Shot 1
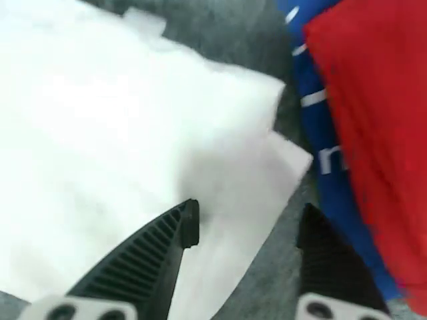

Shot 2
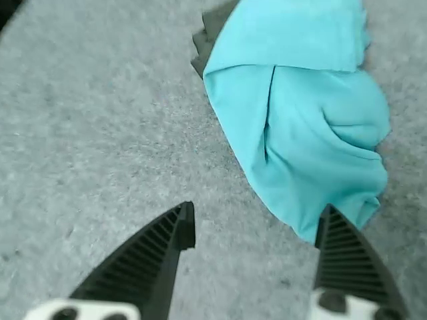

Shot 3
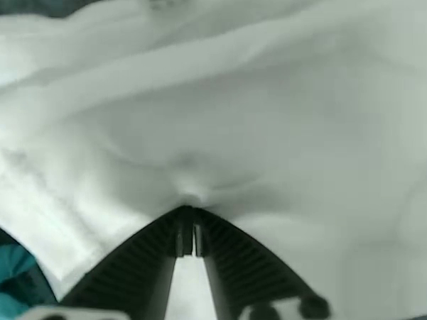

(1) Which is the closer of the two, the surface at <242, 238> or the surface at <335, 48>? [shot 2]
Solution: the surface at <335, 48>
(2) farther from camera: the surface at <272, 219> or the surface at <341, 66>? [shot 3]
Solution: the surface at <272, 219>
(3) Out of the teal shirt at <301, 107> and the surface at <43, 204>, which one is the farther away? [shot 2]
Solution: the surface at <43, 204>
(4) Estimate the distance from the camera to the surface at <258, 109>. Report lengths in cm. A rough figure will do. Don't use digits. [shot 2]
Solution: twenty-five centimetres
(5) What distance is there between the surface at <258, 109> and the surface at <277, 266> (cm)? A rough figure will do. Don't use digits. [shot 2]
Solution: fourteen centimetres
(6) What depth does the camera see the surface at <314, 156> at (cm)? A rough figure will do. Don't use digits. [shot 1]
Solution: fifteen centimetres
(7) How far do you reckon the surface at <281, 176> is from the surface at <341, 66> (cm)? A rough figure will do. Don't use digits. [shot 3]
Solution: six centimetres
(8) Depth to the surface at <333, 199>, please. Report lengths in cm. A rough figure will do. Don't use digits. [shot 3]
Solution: sixteen centimetres
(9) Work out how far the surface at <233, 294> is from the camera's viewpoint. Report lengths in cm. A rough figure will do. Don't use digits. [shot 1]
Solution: seventeen centimetres
